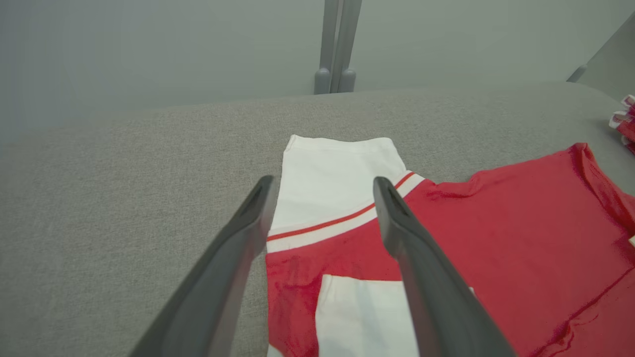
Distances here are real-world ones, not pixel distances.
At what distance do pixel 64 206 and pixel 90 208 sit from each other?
2.6 cm

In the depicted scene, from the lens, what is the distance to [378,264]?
19.8cm

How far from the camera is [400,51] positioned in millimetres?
621

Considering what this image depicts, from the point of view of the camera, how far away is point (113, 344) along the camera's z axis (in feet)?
0.51

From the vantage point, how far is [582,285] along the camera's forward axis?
202 mm

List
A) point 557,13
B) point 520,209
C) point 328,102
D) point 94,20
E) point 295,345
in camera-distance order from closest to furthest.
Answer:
point 295,345 < point 520,209 < point 328,102 < point 94,20 < point 557,13

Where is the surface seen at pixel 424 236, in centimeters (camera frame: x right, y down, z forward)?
(3.4, 2.1, 7.6)

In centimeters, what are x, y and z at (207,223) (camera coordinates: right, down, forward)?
(-9.5, 4.6, 20.8)

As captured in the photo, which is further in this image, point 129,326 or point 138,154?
point 138,154

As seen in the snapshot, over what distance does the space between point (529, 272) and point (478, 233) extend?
5.1 centimetres

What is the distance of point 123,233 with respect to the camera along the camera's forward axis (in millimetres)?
199

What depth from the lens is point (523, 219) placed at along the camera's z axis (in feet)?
0.77

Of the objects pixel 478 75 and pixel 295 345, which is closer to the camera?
pixel 295 345

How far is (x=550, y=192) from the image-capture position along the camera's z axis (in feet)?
0.85

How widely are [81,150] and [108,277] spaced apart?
0.532 feet

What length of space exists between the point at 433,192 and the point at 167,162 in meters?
0.27

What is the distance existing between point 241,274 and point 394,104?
1.097ft

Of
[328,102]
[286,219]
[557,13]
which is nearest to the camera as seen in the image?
[286,219]

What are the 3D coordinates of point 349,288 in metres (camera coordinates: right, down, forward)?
(0.025, 0.088, 0.181)

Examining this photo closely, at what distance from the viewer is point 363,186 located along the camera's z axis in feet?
0.79

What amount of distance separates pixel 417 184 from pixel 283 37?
1.532 feet

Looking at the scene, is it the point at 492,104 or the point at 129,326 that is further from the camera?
the point at 492,104

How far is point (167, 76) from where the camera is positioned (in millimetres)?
542
